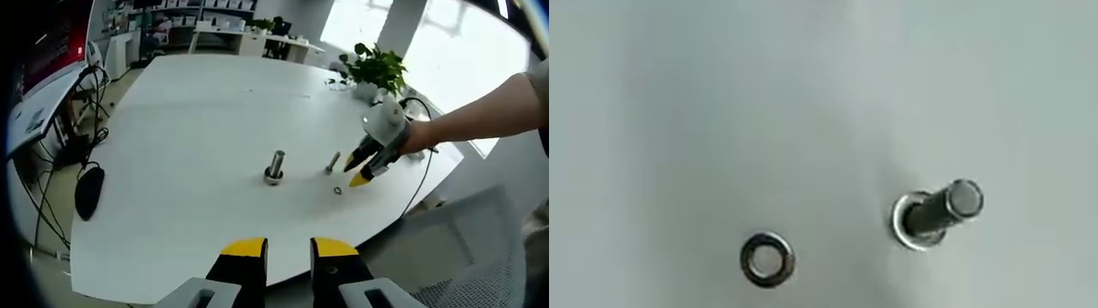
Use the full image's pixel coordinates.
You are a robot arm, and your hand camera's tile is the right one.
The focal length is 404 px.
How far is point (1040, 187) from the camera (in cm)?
14.8
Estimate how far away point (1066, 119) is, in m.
0.15
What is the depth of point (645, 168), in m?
0.15
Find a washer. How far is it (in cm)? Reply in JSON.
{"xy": [767, 259], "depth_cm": 14.3}
